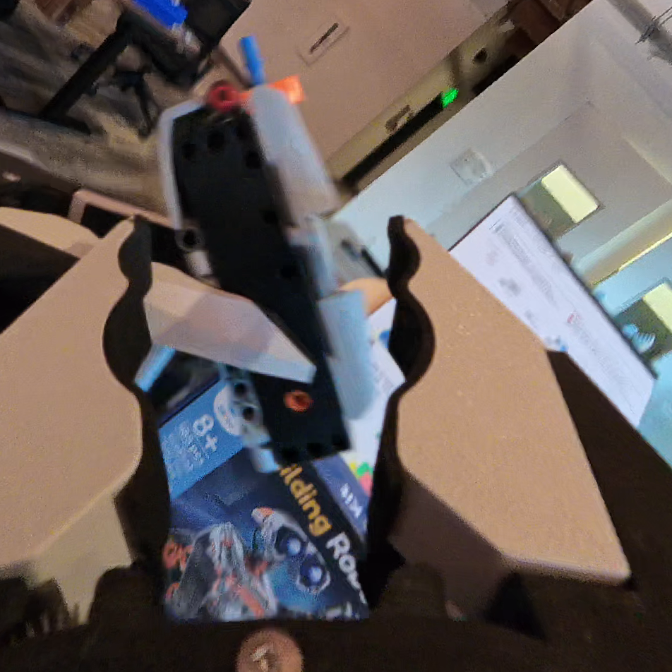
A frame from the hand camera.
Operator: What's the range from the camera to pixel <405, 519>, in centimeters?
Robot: 7.6
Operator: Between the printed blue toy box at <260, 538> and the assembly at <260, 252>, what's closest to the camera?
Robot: assembly
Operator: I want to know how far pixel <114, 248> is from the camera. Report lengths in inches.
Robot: 4.4
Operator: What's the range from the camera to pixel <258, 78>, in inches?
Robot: 6.6
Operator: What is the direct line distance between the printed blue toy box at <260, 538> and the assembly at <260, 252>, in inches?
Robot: 15.8
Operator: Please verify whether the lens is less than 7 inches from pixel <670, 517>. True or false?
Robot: True
